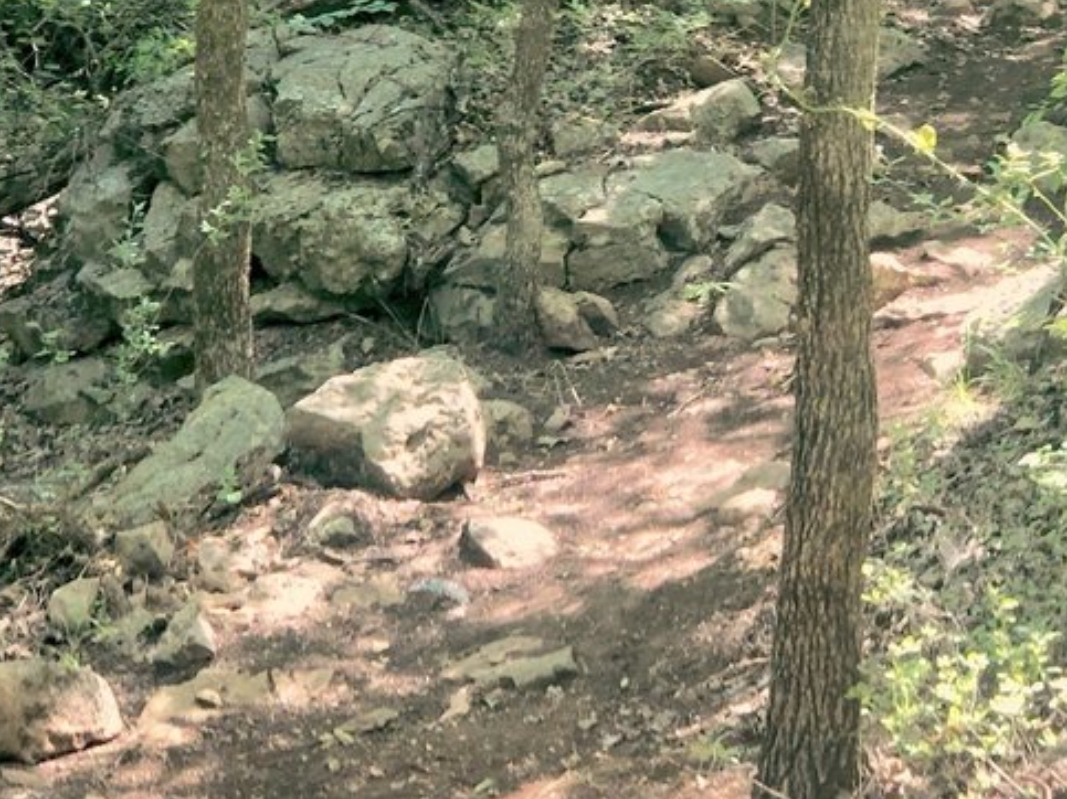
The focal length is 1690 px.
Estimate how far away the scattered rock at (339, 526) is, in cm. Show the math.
Edges: (305, 532), (373, 532)
Actual size ≈ 36.7 cm
Size in pixels = 373 − 305 = 68 px
Depth = focal length × actual size / size in pixels = 1690 × 36.7 / 68 = 912.1 cm
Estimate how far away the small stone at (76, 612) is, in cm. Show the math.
Edges: (73, 579), (73, 639)
Actual size ≈ 29.3 cm
Size in pixels = 639 − 579 = 60 px
Depth = focal length × actual size / size in pixels = 1690 × 29.3 / 60 = 825.3 cm
